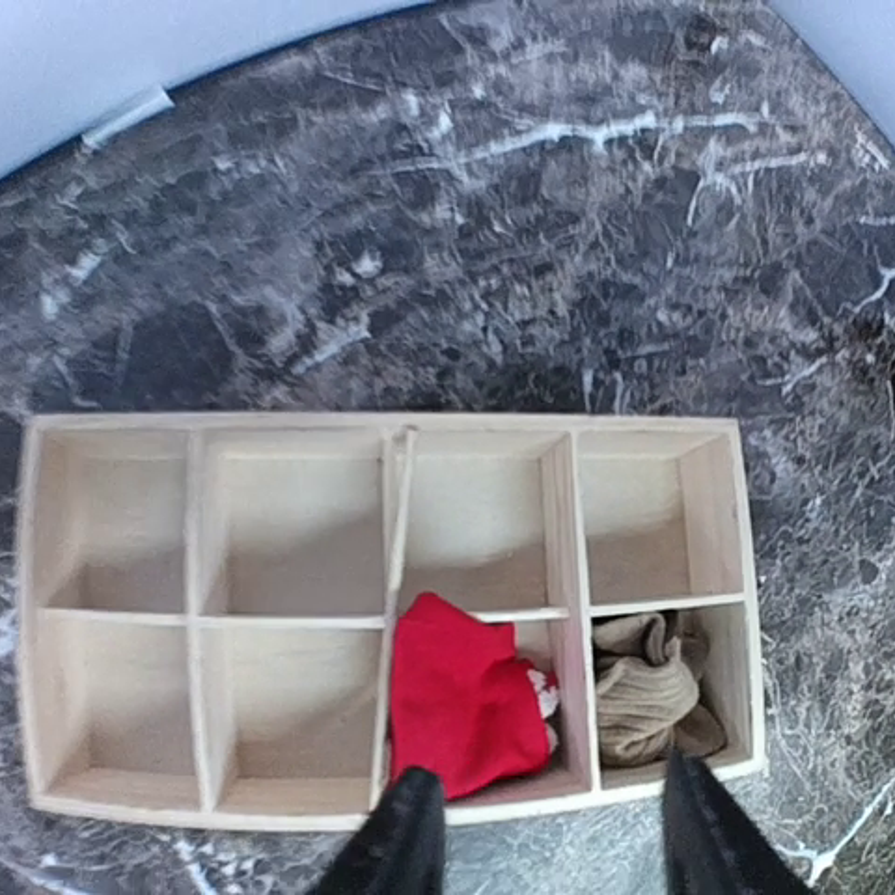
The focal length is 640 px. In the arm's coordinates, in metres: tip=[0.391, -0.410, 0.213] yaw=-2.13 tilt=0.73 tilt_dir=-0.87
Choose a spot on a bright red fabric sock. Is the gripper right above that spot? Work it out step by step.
Bright red fabric sock: pixel (467, 722)
Going straight down, the gripper lands at: (445, 691)
Error right in the picture ≈ 0.008 m
Error up in the picture ≈ -0.013 m
Picture right, in the arm's axes = (cos(yaw), sin(yaw)) = (cos(-2.13), sin(-2.13)) = (-0.531, -0.848)
Picture up, in the arm's axes = (-sin(yaw), cos(yaw)) = (0.848, -0.531)
Move = error right × picture right + error up × picture up = 0.008 × (-0.531, -0.848) + (-0.013) × (0.848, -0.531) = (-0.015, 0.000) m
New position = tip + move = (0.391, -0.410) + (-0.015, 0.000) = (0.376, -0.410) m
Distance to move = √((-0.015)² + 0.000²) = 0.015 m
Lined up (within 0.02 m)? 0.015 < 0.02, so yes
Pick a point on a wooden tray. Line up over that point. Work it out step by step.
Wooden tray: pixel (222, 569)
Going straight down, the gripper lands at: (445, 691)
Error right in the picture ≈ -0.095 m
Error up in the picture ≈ 0.046 m
Picture right, in the arm's axes = (cos(yaw), sin(yaw)) = (cos(-2.13), sin(-2.13)) = (-0.531, -0.848)
Picture up, in the arm's axes = (-sin(yaw), cos(yaw)) = (0.848, -0.531)
Move = error right × picture right + error up × picture up = -0.095 × (-0.531, -0.848) + 0.046 × (0.848, -0.531) = (0.089, 0.056) m
New position = tip + move = (0.391, -0.410) + (0.089, 0.056) = (0.480, -0.354) m
Distance to move = √(0.089² + 0.056²) = 0.105 m
Already lined up (within 0.02 m)? 0.105 ≥ 0.02, so no
